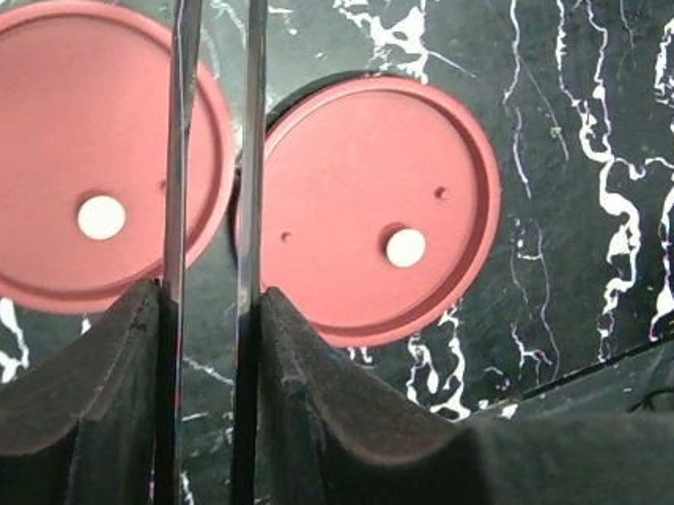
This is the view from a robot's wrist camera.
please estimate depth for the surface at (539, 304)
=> About 0.439 meters from the camera.
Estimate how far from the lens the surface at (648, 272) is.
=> It's about 0.463 meters away.
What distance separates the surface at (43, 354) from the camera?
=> Approximately 0.330 meters.
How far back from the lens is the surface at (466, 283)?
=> Maybe 0.394 meters.
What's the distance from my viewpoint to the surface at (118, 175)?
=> Roughly 0.310 meters from the viewpoint.
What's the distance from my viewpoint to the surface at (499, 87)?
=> I'd estimate 0.376 meters.
